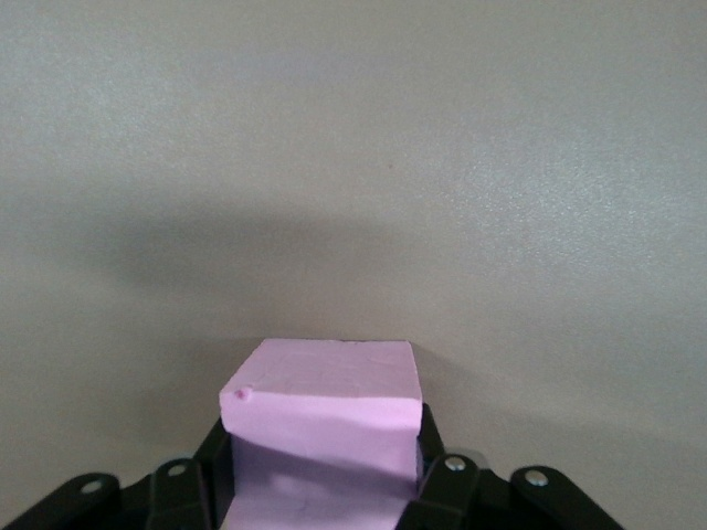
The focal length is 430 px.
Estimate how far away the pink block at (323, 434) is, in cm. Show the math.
Actual span ≈ 5.7 cm
Opposite edges: (233, 434), (417, 434)
Span in the image = 417 - 233 = 184 px
Distance from the camera = focal length × actual span / span in the image = 430 × 5.7 / 184 = 13.3 cm
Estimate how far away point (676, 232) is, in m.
0.17
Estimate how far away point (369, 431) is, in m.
0.13
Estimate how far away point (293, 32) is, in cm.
17.4
